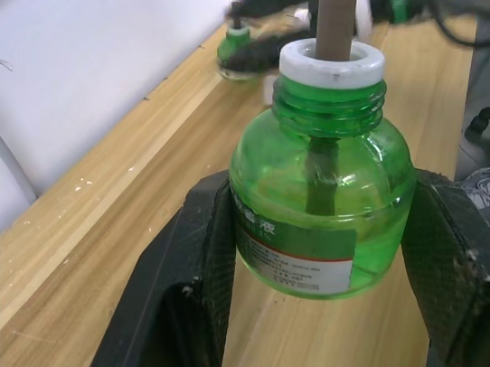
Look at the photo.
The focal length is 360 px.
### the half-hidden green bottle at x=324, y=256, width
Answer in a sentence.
For the half-hidden green bottle at x=324, y=256, the width is 4.0 centimetres.

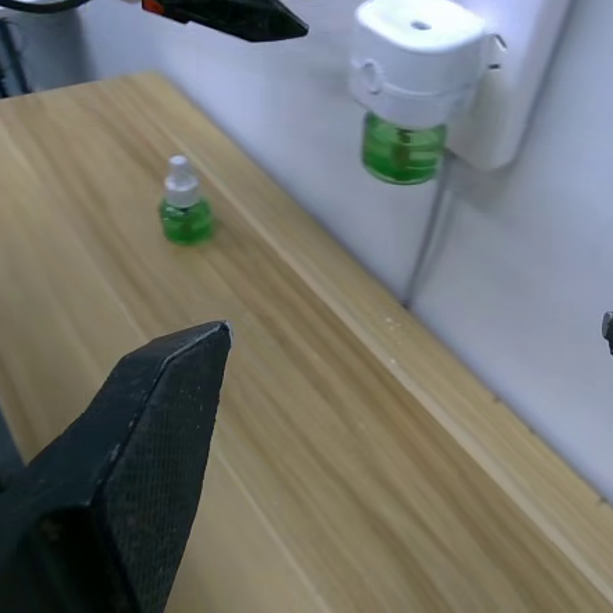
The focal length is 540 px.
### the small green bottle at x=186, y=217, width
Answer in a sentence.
For the small green bottle at x=186, y=217, the width is 3.6 centimetres.

